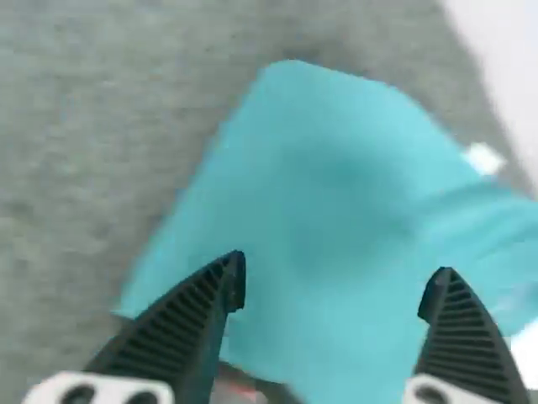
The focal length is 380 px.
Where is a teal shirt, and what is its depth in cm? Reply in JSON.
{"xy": [336, 177], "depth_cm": 28.4}
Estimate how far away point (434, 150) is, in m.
0.306
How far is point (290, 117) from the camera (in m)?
0.283
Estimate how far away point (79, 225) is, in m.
0.251
